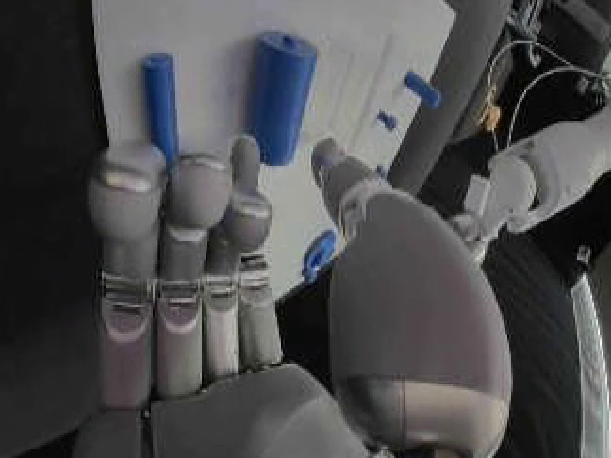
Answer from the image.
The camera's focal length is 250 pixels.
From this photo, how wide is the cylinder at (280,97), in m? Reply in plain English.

The breadth of the cylinder at (280,97) is about 0.032 metres.

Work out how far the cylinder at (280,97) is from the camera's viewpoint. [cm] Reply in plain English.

From the lens, the cylinder at (280,97) is about 12.8 centimetres away.

